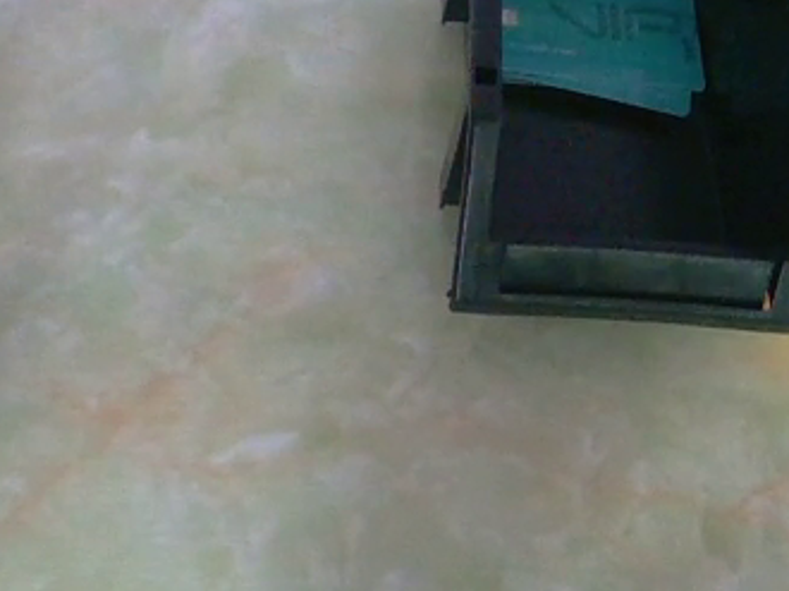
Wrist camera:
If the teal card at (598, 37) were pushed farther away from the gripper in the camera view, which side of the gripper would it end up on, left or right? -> right
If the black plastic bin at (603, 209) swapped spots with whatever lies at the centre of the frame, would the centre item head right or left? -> right
